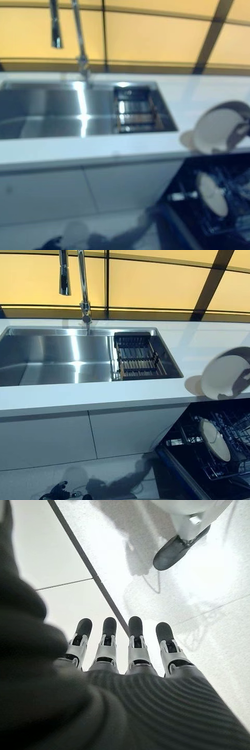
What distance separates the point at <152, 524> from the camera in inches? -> 19.1
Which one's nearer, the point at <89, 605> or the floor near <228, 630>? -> point at <89, 605>
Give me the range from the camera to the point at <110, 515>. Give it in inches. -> 19.4
